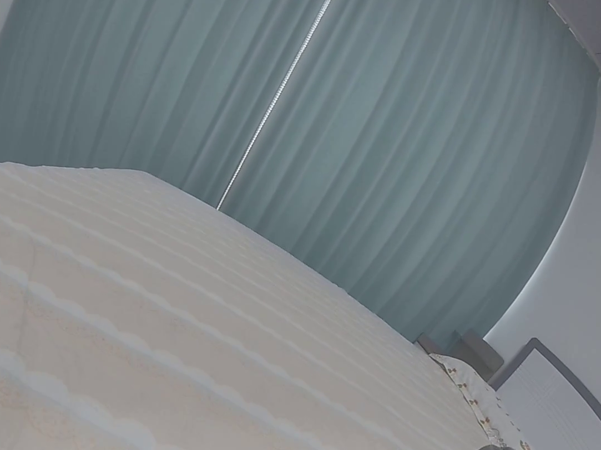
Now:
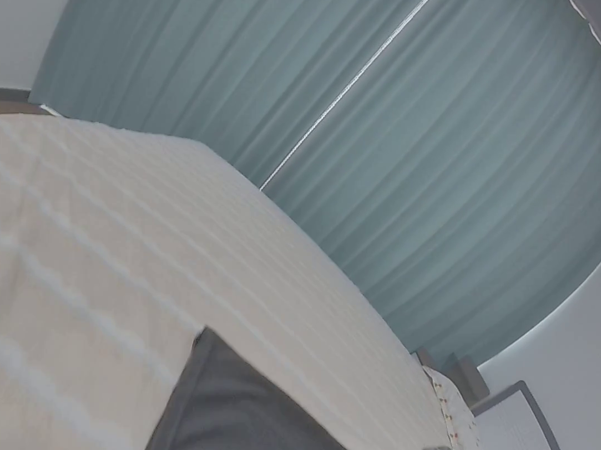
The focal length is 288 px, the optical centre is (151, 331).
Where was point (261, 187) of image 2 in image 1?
[217, 206]
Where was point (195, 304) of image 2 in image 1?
[112, 374]
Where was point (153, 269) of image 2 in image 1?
[36, 329]
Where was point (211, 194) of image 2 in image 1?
[152, 216]
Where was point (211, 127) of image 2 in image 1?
[154, 156]
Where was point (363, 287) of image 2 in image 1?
[348, 286]
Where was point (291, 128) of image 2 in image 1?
[236, 138]
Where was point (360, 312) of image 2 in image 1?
[355, 315]
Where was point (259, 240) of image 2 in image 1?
[220, 258]
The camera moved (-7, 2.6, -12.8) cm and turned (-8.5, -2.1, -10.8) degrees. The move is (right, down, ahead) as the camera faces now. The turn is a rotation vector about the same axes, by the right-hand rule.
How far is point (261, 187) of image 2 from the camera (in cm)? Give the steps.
Same point in image 1: (217, 206)
Lens distortion: too large to triangulate
Depth by eye ≈ 129.6 cm
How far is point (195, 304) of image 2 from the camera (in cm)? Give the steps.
Same point in image 1: (112, 374)
Lens distortion: small
Corrected for the turn = (112, 374) rotated by (8.5, 2.1, 10.8) degrees = (120, 324)
Disparity in x = 120 - 195 = -75 px
Pixels from centre = 120 - 151 = -31 px
Depth = (focal length · move right - pixels from centre · move ahead) / disparity = (288 · (-7) - (-31) · (-12.8)) / (-75) = (-2016 - 396.8) / (-75) = -2412.8 / (-75) = 32.2 cm
